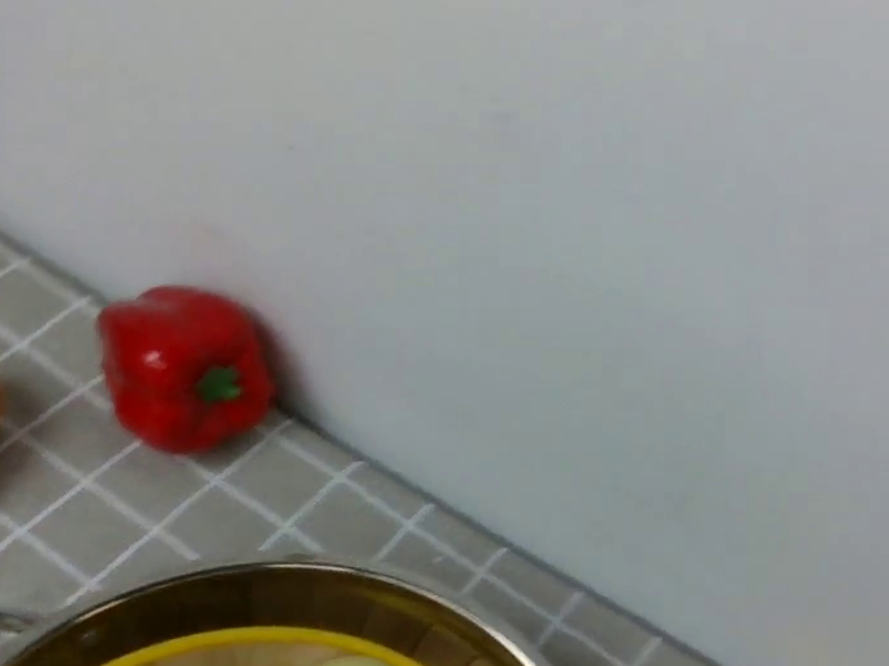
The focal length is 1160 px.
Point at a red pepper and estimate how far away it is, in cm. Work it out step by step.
Position in the image: (185, 374)
Edges: (161, 287), (208, 447)
Apparent span = √((208 − 161)² + (447 − 287)²) = 167 px
True span ≈ 8.4 cm
Depth = focal length × true span ÷ apparent span = 1160 × 8.4 ÷ 167 = 58.3 cm
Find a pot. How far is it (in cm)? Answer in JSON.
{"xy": [300, 593], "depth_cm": 49.8}
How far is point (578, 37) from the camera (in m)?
0.383
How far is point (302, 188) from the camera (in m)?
0.499
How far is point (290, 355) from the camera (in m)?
0.591
